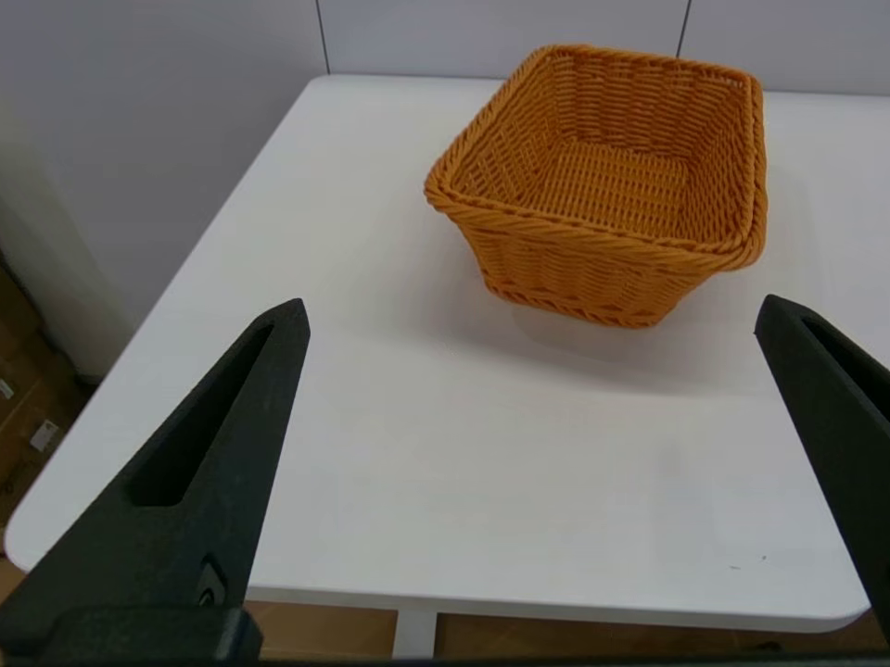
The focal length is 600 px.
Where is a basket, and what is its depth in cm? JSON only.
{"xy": [597, 179], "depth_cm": 53.2}
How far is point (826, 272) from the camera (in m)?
0.456
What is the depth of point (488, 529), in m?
0.295
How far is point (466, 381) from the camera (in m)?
0.363
